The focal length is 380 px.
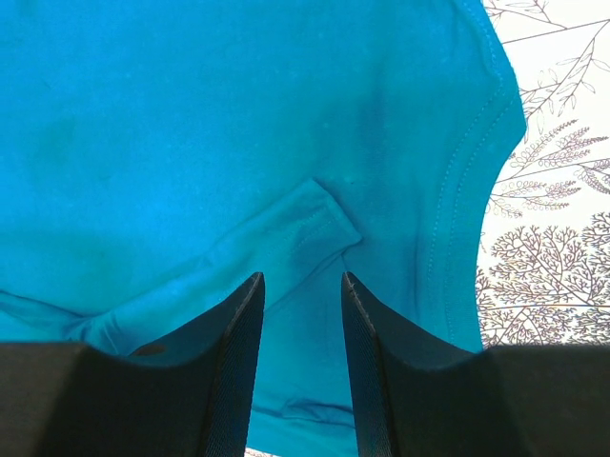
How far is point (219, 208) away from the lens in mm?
200

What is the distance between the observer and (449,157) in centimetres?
16.5

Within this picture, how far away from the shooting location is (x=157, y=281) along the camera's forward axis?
22.7cm

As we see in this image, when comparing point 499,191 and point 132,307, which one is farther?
point 132,307

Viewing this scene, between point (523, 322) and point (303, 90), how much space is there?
0.15 meters

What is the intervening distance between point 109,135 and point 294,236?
4.62 inches

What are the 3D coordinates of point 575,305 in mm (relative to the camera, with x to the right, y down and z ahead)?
(125, 34, 172)

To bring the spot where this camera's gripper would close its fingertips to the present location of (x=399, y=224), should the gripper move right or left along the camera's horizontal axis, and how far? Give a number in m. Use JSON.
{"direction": "right", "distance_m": 0.047}

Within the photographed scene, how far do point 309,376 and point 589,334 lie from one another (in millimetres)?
143

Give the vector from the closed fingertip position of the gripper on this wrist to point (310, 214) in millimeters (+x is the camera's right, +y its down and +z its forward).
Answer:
(4, -28, 36)

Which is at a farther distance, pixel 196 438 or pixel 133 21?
pixel 133 21

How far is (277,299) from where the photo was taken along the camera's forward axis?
0.669 feet

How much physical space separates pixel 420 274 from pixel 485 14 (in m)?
0.11

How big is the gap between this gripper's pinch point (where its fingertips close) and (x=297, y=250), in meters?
0.04

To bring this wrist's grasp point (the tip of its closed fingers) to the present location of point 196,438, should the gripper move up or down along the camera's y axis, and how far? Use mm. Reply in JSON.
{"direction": "down", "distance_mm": 17}

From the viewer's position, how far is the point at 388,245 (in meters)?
0.18

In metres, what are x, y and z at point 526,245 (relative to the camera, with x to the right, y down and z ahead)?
(0.101, 0.006, 0.169)

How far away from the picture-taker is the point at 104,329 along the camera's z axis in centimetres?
22.9

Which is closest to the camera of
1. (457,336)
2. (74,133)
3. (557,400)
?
(557,400)

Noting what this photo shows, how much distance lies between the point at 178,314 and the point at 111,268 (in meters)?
0.06

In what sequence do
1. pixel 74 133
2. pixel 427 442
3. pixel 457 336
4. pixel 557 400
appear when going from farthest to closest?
pixel 74 133 → pixel 457 336 → pixel 427 442 → pixel 557 400

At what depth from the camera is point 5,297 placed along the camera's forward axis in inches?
10.54

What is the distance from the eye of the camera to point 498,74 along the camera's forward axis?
0.488ft

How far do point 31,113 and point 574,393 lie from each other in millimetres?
266

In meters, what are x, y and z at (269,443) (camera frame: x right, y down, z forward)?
(-0.023, 0.136, 0.239)

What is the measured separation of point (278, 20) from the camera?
6.48 inches
